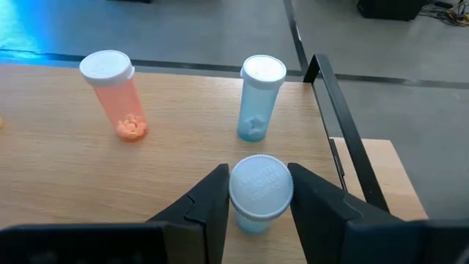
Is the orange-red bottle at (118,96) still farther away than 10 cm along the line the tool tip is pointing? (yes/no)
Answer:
no
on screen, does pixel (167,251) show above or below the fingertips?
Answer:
below
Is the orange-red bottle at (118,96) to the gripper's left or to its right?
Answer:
left
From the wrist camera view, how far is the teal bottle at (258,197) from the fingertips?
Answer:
1.6 cm
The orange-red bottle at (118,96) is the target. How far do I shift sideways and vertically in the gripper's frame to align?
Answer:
left by 8.3 cm, up by 2.6 cm
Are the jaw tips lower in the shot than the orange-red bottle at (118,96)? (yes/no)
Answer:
yes
